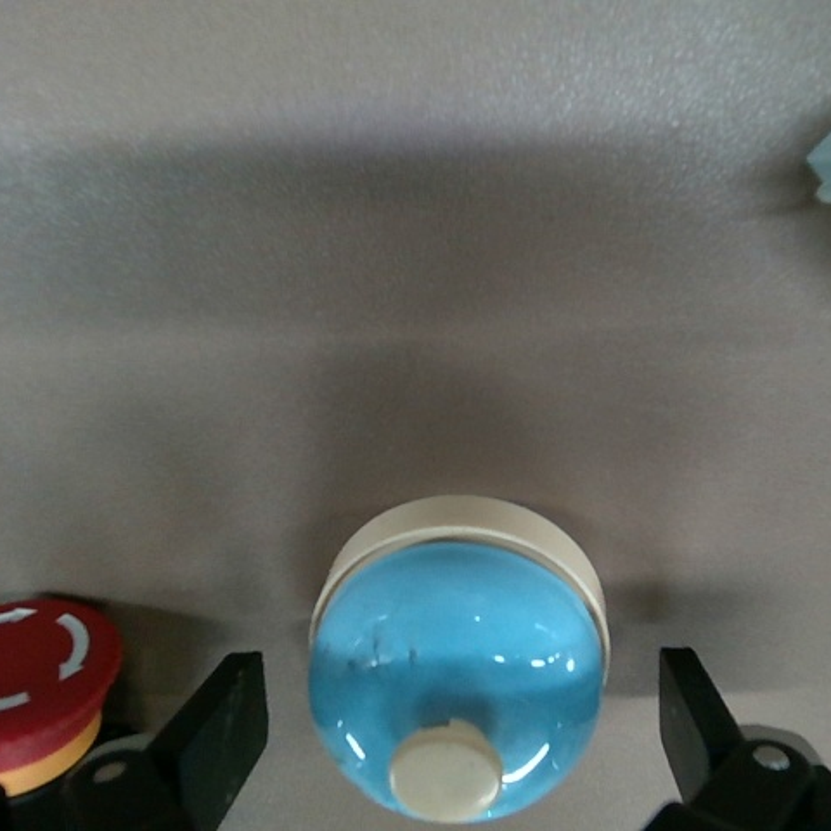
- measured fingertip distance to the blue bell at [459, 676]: 4.9 centimetres
